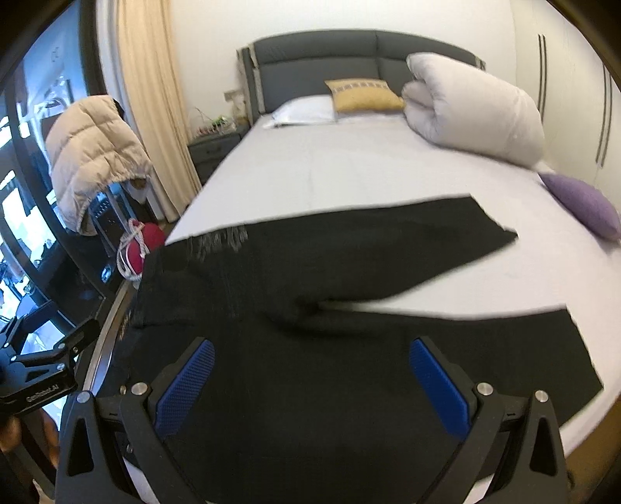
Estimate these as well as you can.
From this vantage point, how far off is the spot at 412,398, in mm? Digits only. 197
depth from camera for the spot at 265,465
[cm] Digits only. 16.1
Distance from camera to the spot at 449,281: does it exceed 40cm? no
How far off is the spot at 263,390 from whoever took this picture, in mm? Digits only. 219
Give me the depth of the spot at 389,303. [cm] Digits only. 30.1
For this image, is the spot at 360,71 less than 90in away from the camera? yes
